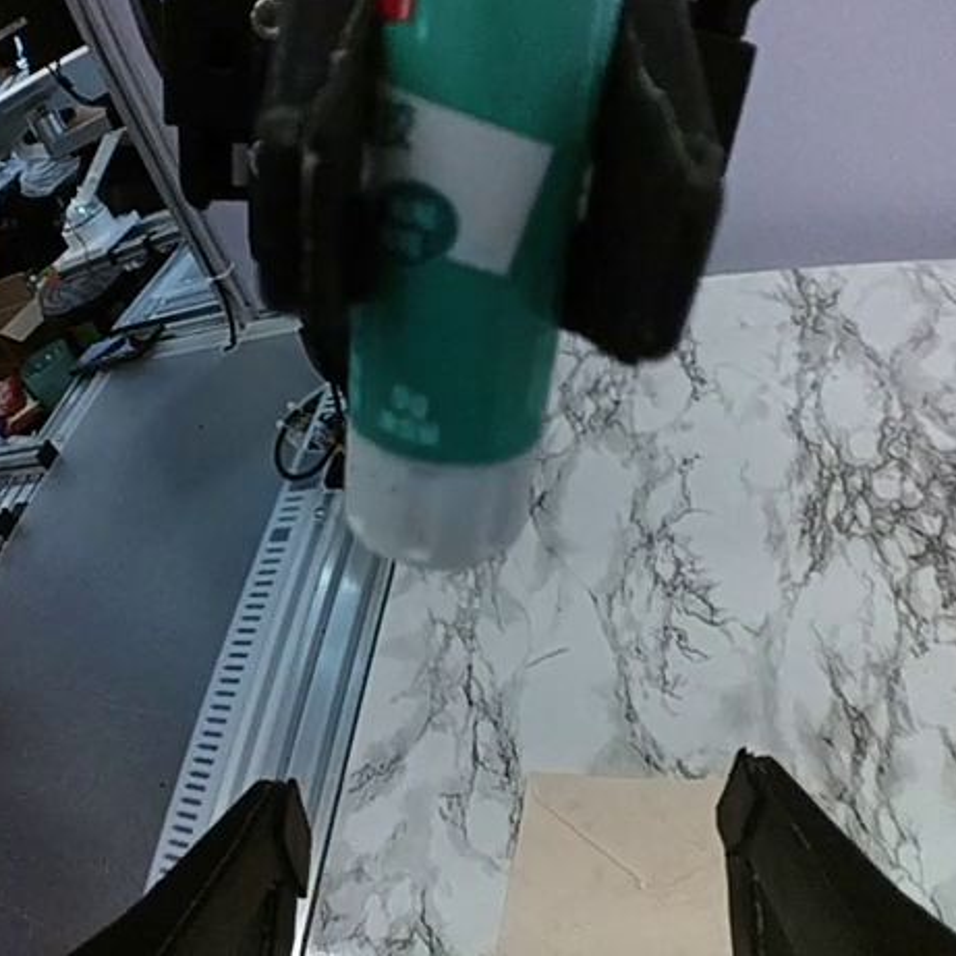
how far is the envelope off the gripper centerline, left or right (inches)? right 2.6
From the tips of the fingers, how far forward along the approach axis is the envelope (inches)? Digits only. 5.6
